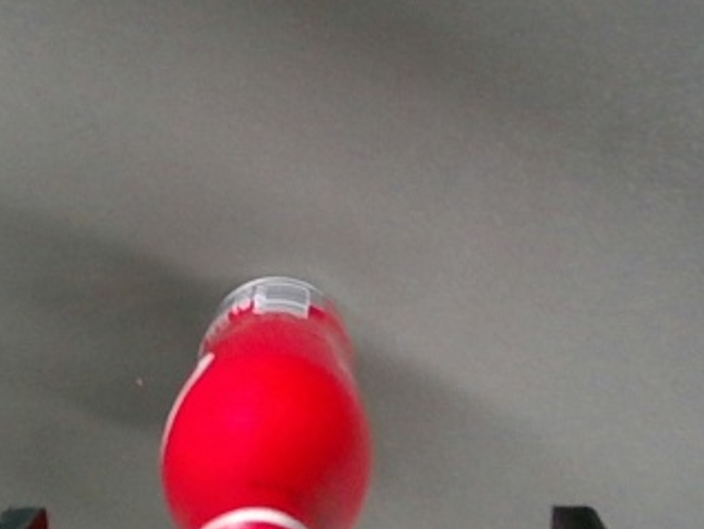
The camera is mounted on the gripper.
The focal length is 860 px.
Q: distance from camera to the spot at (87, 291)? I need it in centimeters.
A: 29.9 cm.
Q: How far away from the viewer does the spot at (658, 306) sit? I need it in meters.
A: 0.319 m.
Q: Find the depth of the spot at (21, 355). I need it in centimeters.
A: 30.1 cm.
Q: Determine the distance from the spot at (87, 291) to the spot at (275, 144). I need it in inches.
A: 3.3 in.
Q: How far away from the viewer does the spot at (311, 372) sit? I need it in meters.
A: 0.207 m.
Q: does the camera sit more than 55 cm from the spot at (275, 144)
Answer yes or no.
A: No.
